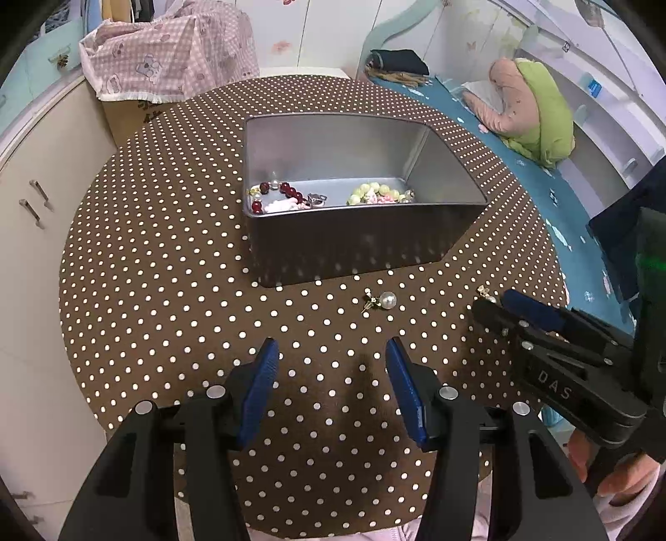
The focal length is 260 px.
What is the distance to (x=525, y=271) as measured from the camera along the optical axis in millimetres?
209

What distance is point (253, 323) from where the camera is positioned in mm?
150

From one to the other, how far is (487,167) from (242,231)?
324 millimetres

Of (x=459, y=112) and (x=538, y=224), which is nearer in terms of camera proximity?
(x=538, y=224)

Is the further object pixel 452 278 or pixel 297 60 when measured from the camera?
pixel 297 60

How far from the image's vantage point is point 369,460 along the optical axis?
0.399ft

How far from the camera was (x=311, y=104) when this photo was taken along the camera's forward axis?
28.6 centimetres

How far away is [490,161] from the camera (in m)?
0.30

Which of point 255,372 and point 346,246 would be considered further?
point 346,246

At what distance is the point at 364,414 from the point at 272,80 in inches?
18.17

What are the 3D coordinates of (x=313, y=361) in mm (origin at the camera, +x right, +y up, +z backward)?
(-12, -48, -146)

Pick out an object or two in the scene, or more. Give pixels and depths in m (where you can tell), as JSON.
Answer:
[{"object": "metal tin", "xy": [362, 246], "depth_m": 0.144}, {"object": "dark red bead bracelet", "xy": [285, 190]}, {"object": "pale green bead bracelet", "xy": [377, 194]}]

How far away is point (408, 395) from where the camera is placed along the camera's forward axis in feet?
0.27

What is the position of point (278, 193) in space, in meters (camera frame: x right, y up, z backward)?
(-0.045, 0.070, -0.198)

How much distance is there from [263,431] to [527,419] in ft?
0.42

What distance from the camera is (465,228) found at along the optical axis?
0.504 feet

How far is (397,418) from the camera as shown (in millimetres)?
136

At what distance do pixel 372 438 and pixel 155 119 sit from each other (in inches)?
17.12
